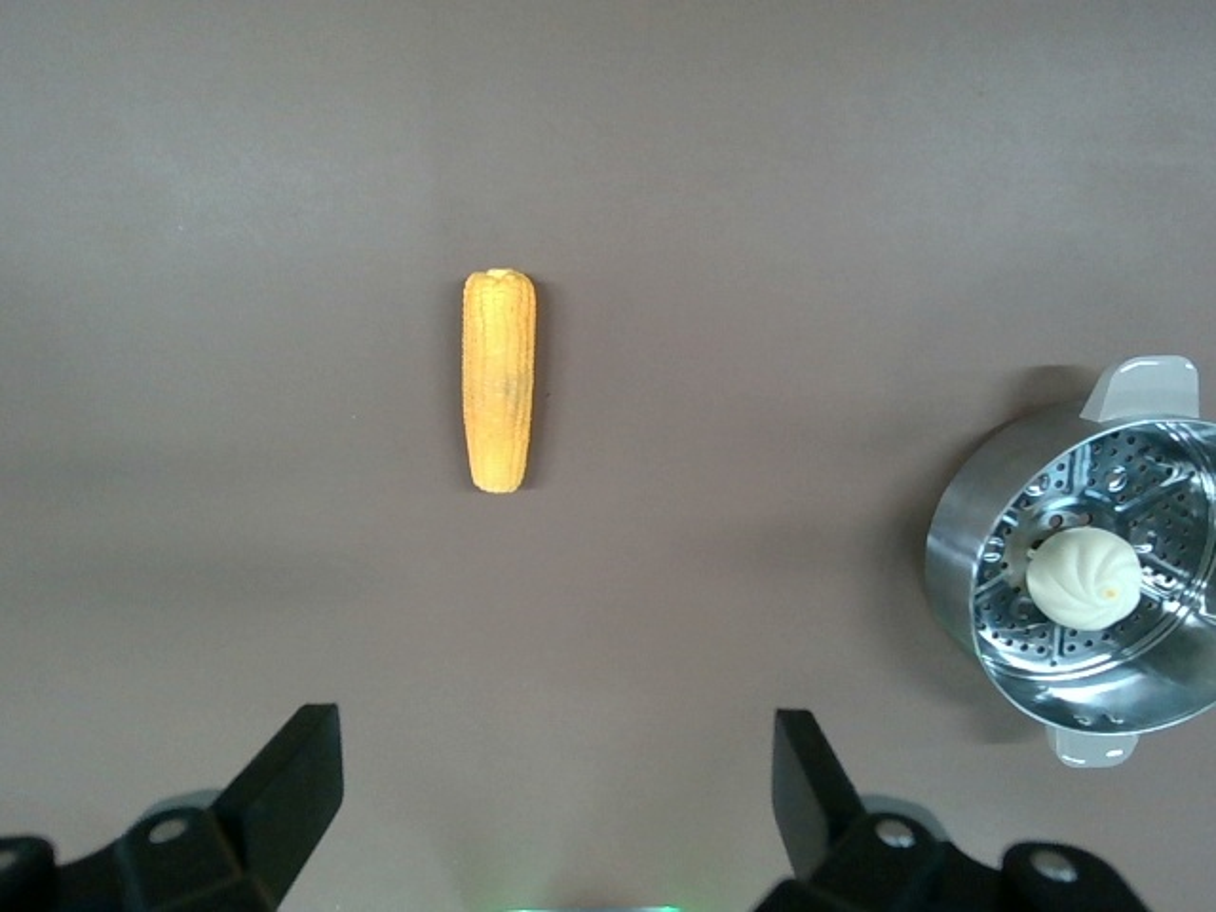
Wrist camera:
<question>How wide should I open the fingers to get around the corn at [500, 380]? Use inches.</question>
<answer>About 1.9 inches.</answer>
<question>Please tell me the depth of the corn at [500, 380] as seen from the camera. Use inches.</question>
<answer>Close to 19.6 inches.</answer>
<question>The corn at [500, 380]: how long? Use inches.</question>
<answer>I'd put the corn at [500, 380] at 6.1 inches.</answer>
